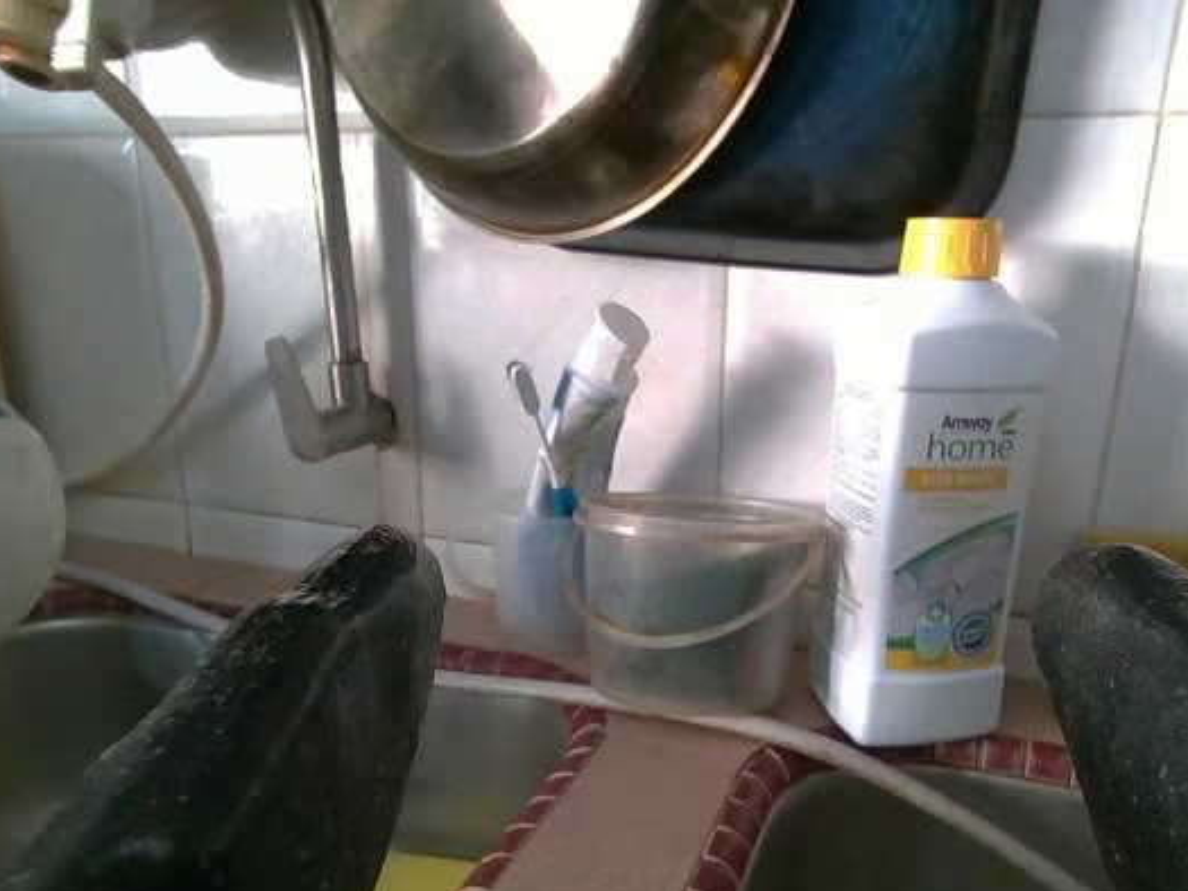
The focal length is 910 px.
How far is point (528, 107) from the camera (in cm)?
39.2
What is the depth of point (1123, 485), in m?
0.43
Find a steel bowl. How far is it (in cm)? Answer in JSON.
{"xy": [551, 118], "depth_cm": 38.6}
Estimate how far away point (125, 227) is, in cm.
57.6
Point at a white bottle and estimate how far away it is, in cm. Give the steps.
Pixel: (942, 360)
Edge pixels: (918, 741), (954, 220)
Apparent size = √((954 − 918)² + (741 − 220)²) = 522 px
Physical size ≈ 22.1 cm
Depth = focal length × physical size / apparent size = 910 × 22.1 / 522 = 38.5 cm
